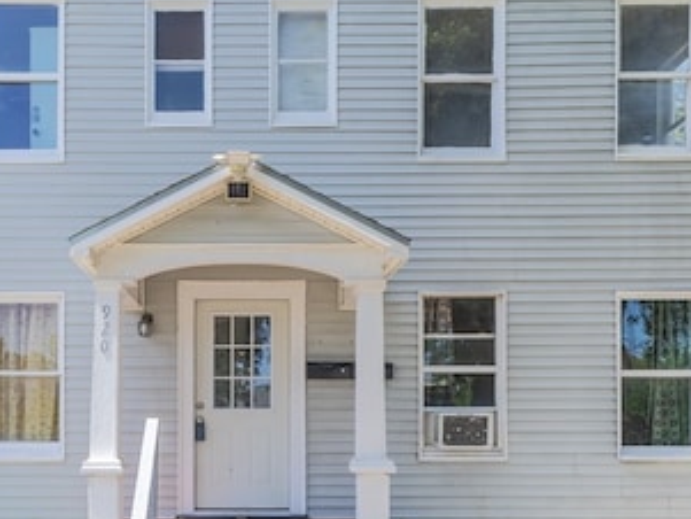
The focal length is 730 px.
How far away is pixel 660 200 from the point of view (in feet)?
25.5

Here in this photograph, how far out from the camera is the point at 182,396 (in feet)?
22.6

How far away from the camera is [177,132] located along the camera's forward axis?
272 inches

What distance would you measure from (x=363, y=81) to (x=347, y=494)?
4.02 metres

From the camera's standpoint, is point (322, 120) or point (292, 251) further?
point (322, 120)

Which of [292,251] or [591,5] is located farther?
[591,5]

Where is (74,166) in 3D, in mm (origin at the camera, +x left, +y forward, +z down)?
(2620, 6681, -906)

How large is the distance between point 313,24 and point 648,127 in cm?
345

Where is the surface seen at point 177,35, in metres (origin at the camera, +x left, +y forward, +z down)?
(1.68, 7.07, -2.24)

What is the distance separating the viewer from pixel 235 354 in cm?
715

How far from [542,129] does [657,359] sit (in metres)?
2.48

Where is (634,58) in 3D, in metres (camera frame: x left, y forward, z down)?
(-2.78, 7.96, -2.00)

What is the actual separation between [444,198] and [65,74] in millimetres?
3895

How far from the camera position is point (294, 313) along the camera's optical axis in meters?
7.20

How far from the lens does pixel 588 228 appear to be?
7650 mm

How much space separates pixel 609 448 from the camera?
297 inches

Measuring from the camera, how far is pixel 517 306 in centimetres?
750

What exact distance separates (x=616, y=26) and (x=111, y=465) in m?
6.32

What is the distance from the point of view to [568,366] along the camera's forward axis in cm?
753

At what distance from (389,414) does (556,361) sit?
1680 mm
